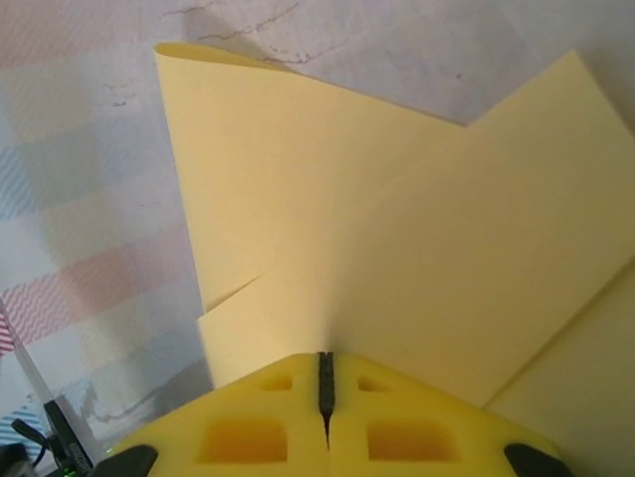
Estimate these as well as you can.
[request] To aim the TCP right at the yellow paper at pixel <447, 281>, is that up or down in the image?
Options: up | down
[reply] up
[request] Where along the depth axis is the yellow paper at pixel <447, 281>, counting from the camera?
Options: 11.8 centimeters | 6.7 centimeters | 20.9 centimeters
[reply] 6.7 centimeters
[request] Which way is the yellow paper at pixel <447, 281>, left or right of the gripper jaws?
Options: left | right
[reply] right
